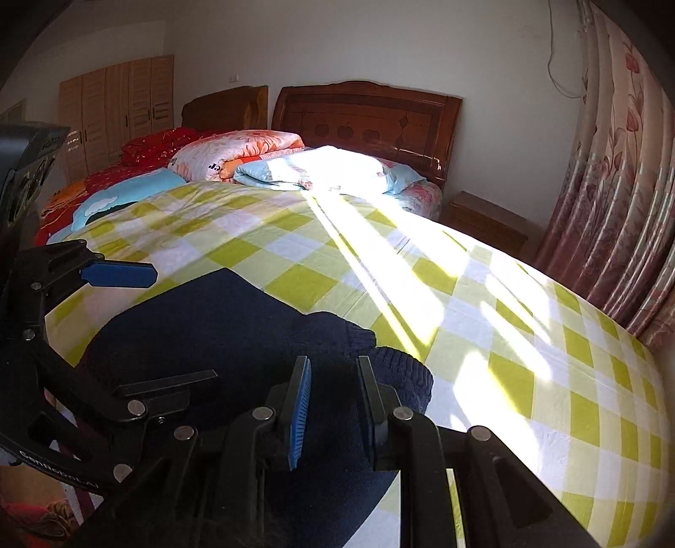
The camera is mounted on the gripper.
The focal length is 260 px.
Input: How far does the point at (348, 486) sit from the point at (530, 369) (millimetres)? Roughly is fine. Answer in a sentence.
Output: They're about 215 mm apart.
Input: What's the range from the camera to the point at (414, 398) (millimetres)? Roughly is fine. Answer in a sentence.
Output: It's about 133 mm away.
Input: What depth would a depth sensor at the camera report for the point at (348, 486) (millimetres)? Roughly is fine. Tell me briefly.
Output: Approximately 87 mm.
